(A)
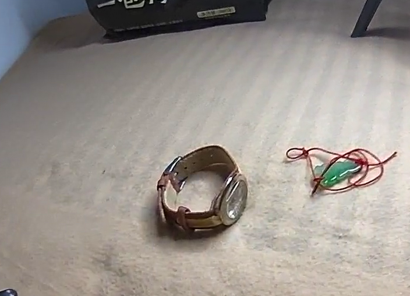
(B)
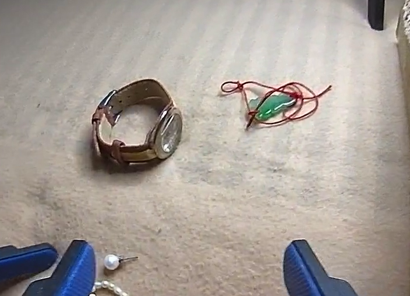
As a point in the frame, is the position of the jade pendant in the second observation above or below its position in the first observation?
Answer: above
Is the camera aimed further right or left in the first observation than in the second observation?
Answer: left
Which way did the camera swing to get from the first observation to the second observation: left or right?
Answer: right
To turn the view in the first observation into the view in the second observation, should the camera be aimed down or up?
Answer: down
